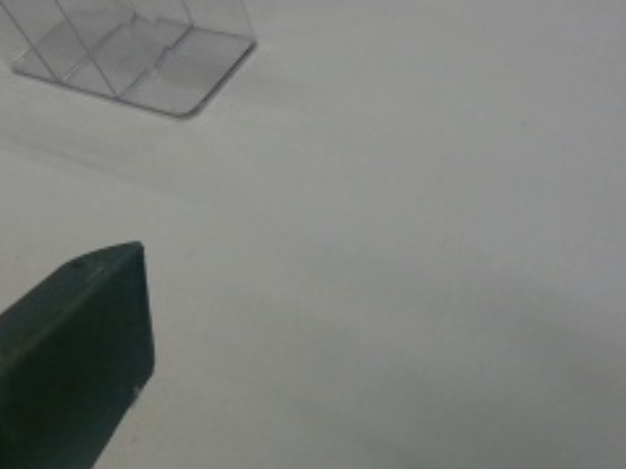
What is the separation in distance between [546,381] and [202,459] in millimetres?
99

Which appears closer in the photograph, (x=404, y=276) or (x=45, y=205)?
(x=404, y=276)

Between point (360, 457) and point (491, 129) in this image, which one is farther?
point (491, 129)

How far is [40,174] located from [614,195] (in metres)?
0.230

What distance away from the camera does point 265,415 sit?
167 mm

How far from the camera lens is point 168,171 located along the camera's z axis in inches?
9.35

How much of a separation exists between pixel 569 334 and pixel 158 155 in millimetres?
174

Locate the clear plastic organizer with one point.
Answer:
(98,11)

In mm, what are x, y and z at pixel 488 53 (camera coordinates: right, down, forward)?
(75, -77, 238)

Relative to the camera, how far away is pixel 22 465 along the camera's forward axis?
63 millimetres

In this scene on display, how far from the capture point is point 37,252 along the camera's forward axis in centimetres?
22.6

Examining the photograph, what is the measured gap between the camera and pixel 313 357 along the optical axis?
0.174 meters

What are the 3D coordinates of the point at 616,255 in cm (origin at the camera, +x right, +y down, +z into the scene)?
(9.5, 0.7, 17.2)

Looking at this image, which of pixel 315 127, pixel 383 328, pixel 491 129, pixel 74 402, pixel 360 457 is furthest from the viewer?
pixel 315 127

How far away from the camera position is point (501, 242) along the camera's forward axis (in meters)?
0.183

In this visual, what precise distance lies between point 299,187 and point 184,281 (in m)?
0.055

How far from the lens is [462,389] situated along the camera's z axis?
0.520 feet

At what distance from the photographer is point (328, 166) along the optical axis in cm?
21.9
